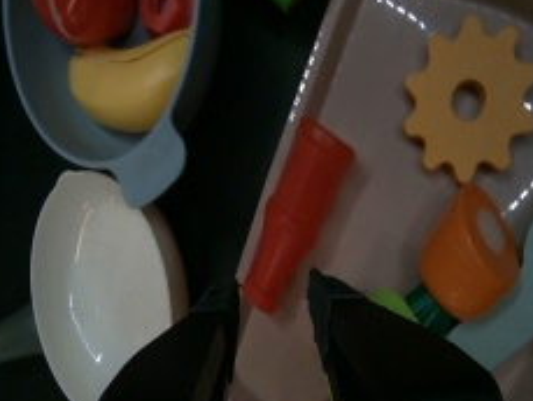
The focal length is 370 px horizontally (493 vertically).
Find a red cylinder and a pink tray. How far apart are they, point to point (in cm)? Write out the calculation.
Red cylinder: at (306, 215), depth ≈ 19.1 cm
Pink tray: at (385, 22), depth ≈ 19.5 cm
Difference across the image ≈ 9.0 cm
Depth difference = 19.5 − 19.1 = 0.4 cm
Total distance = √(difference across the image² + depth difference²) = √(9.0² + 0.4²) = 9.0 cm
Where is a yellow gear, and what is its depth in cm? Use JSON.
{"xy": [468, 96], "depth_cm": 18.5}
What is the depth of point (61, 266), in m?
0.262
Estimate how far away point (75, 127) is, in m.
0.215
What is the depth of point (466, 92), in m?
0.185
